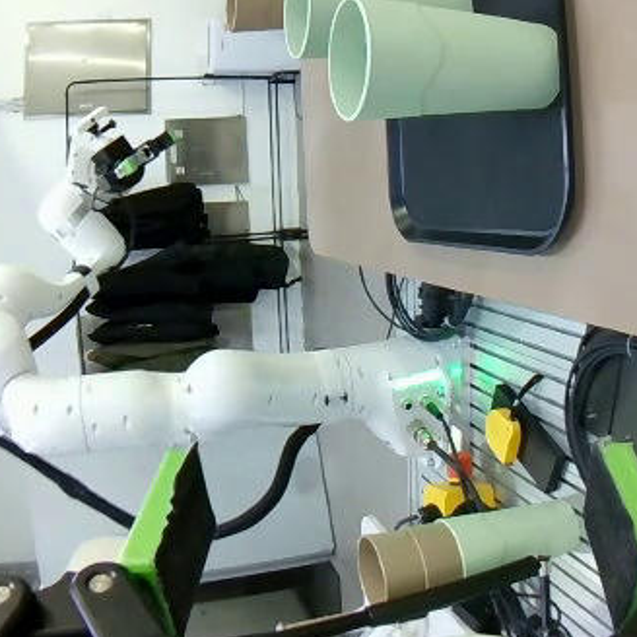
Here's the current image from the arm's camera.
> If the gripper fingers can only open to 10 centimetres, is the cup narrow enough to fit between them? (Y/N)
Y
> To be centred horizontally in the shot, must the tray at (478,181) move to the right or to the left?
Left
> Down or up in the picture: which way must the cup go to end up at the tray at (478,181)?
Down
